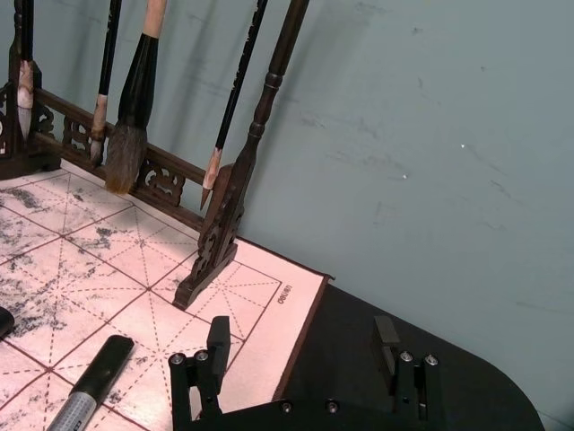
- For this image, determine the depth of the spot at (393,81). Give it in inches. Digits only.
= 13.7
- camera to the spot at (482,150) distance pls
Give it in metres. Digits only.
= 0.348
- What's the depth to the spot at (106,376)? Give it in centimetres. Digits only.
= 22.1
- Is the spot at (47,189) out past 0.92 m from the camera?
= No
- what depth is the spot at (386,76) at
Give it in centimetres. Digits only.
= 34.9
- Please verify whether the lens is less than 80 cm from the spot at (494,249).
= Yes
